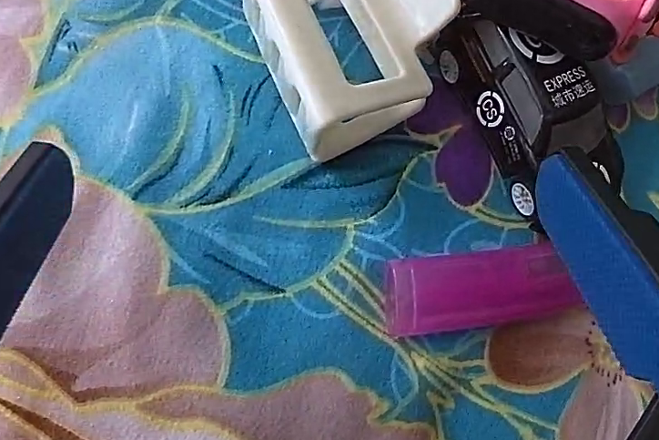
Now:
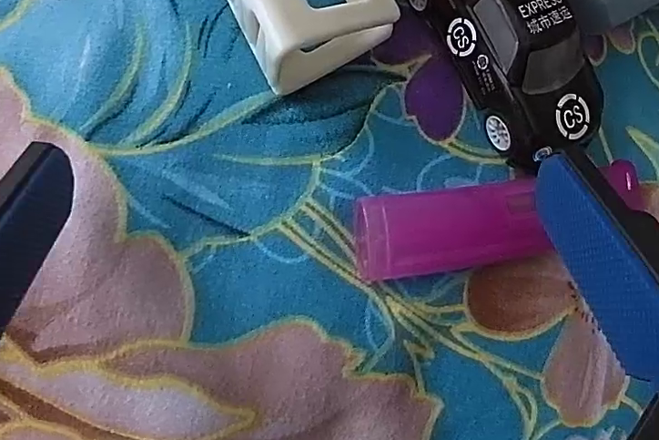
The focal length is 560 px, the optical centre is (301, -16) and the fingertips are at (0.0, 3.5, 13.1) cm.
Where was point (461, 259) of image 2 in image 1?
[484, 317]
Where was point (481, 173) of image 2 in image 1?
[506, 237]
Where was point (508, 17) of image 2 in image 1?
[534, 92]
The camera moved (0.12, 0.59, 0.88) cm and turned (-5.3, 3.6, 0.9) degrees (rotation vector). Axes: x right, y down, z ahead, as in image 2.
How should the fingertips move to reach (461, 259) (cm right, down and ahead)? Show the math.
Same point in image 1: (484, 317)
Lens distortion: too large to triangulate
Depth by eye ~ 11.5 cm
Right of the camera ~ 3.7 cm
Down from the camera ~ 6.4 cm
Offset = (right, down, depth) - fingertips = (3.7, 6.4, 11.5) - (0.0, 3.5, 13.1) = (3.7, 2.9, -1.6) cm
If I closed now, would that point be between the fingertips? no
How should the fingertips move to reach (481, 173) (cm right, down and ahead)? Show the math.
Same point in image 1: (506, 237)
Lens distortion: too large to triangulate
Depth by eye ~ 13.3 cm
Right of the camera ~ 4.6 cm
Down from the camera ~ 4.9 cm
Offset = (right, down, depth) - fingertips = (4.6, 4.9, 13.3) - (0.0, 3.5, 13.1) = (4.6, 1.4, 0.2) cm
If I closed now, would that point be between the fingertips? maybe
